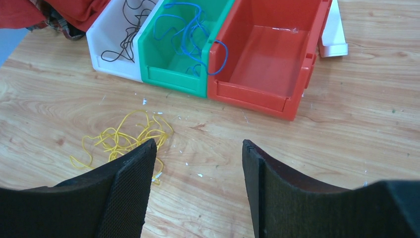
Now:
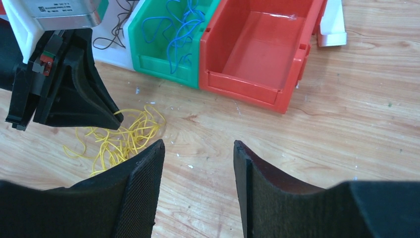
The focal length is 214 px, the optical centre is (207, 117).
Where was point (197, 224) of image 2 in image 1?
[208, 233]
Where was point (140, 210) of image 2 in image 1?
on the gripper
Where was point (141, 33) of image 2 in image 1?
[150, 46]
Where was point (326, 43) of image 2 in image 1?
[329, 54]
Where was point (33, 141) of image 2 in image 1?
[38, 153]
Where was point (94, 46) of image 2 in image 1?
[102, 58]
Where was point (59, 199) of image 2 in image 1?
on the gripper
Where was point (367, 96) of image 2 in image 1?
[371, 103]
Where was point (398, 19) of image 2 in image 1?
[394, 32]
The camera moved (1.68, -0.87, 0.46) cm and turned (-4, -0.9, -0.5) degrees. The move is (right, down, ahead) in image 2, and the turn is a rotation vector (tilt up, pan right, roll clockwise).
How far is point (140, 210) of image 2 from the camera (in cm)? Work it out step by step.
In image 1: it moves with the camera, so can't triangulate
Depth ≈ 9.3 cm
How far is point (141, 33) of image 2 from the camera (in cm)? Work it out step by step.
In image 1: (150, 46)
Lens distortion: small
With the camera's turn undone = (150, 46) rotated by (4, 0.9, 0.5) degrees = (153, 29)
Shift in x = 153 - 141 = 12 px
Pixels from centre = 153 - 207 = -54 px
Depth = (focal length × move right - pixels from centre × move ahead) / shift = (214 × 1.68 - (-54) × 0.46) / 12 = (359.52 - (-24.84)) / 12 = 384.36 / 12 = 32.0 cm
